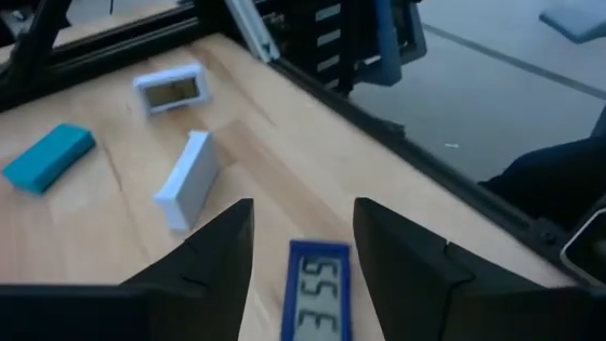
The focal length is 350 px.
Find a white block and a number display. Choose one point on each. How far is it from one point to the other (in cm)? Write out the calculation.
White block: pixel (187, 178), depth ≈ 21.9 cm
Number display: pixel (317, 297), depth ≈ 17.7 cm
Gap in the image plane ≈ 9.5 cm
Depth gap = 21.9 - 17.7 = 4.2 cm
Straight-line distance = √(gap in the image plane² + depth gap²) = √(9.5² + 4.2²) = 10.4 cm
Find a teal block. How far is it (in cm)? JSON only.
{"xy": [48, 157], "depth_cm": 27.2}
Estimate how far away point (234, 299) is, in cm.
7.6
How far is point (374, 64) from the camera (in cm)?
105.1
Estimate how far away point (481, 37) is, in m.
1.976
